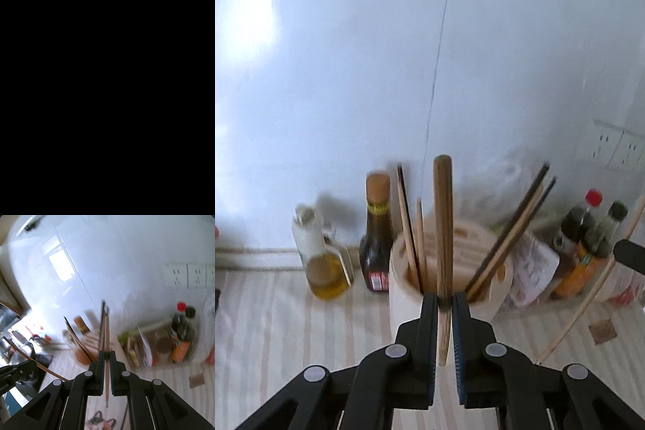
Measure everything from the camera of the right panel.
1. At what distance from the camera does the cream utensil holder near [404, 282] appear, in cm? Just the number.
28
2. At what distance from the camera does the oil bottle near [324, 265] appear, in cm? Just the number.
39
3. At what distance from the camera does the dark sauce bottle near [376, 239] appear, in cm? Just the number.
38
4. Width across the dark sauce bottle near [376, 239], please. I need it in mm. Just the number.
41
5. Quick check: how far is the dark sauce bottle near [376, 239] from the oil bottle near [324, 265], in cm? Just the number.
10
